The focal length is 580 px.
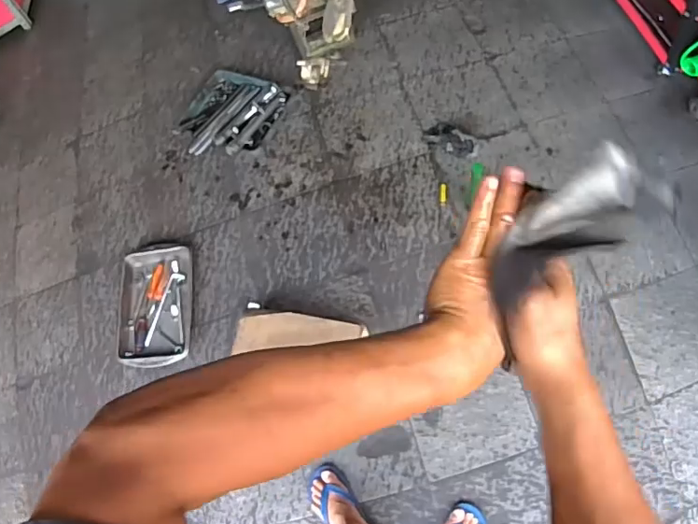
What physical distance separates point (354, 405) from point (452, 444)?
3.524ft

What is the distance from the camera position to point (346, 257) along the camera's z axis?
1.558 metres

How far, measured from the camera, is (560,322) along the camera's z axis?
15.78 inches

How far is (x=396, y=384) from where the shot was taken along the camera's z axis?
358 mm

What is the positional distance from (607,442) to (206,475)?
27.8 cm

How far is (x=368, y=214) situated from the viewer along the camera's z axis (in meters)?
1.609

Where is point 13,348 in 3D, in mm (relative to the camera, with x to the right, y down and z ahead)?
(-1110, 278, 1656)

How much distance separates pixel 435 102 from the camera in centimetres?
170.3

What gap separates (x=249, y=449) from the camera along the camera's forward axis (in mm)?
295

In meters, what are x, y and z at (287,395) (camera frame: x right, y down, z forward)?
(-0.035, 0.076, 0.322)

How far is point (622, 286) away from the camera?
1391 mm

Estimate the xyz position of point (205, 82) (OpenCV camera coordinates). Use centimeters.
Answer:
(-49.6, -62.1, 188.1)

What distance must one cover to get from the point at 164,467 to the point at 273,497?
1.184 meters

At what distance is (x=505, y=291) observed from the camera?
16.68 inches

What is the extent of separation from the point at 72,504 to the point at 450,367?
25.3 cm

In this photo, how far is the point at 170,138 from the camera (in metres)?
1.809

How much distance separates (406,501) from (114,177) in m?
1.362
